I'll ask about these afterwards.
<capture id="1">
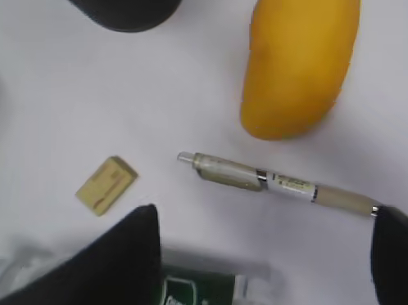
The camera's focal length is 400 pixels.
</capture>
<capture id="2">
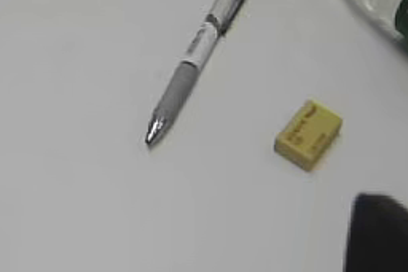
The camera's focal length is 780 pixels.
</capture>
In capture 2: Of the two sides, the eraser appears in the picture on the right.
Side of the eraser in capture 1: left.
